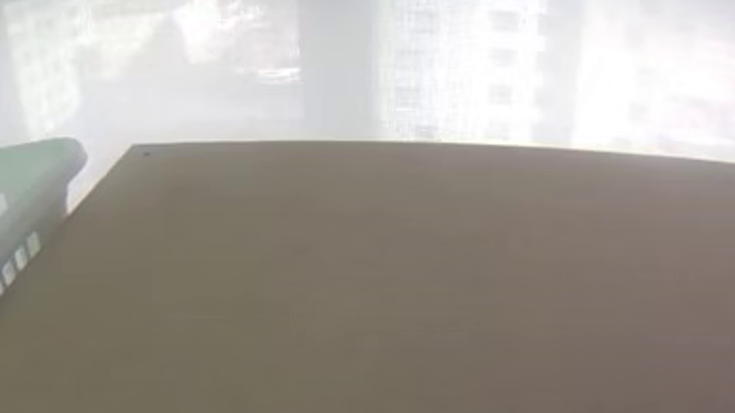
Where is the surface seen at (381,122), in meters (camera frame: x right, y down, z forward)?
(0.018, -0.101, 0.786)

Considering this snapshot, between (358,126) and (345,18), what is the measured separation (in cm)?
13.3

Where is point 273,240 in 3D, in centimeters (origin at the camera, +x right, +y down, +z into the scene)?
(-6.1, 2.2, 42.2)

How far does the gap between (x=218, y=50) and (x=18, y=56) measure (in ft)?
0.903

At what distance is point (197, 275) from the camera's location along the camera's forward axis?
0.382m

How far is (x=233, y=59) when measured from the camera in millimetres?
757

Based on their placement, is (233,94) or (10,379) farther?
(233,94)

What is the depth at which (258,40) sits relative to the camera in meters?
0.746

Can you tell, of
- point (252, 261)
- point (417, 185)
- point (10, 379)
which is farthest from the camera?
point (417, 185)

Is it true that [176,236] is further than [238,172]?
No

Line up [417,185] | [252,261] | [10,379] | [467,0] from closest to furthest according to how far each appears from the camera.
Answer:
[10,379] < [252,261] < [417,185] < [467,0]

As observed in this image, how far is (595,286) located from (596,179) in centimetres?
16.5

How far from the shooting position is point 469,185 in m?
0.499

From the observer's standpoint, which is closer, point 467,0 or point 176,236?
point 176,236

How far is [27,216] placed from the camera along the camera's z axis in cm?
41.4

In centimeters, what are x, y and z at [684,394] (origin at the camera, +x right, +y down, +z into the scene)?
(15.8, 8.7, 28.6)

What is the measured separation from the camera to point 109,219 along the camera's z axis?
0.452 m

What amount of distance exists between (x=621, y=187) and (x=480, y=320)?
0.229 metres

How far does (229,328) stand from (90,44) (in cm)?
56.5

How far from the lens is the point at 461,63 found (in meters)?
0.752

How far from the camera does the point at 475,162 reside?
0.537 meters

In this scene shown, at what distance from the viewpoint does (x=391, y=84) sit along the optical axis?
76.4 centimetres

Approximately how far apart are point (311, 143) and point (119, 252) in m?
0.219
